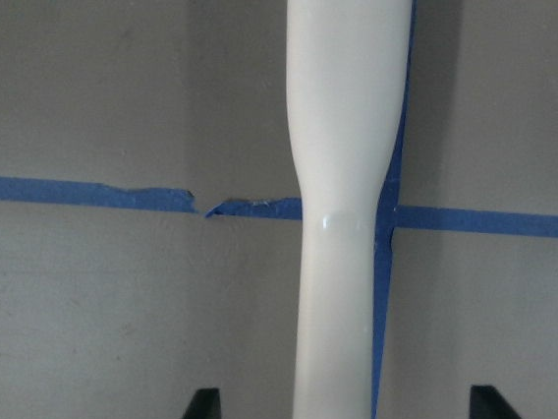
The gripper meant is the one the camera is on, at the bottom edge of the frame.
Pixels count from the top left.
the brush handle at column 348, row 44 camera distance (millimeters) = 136
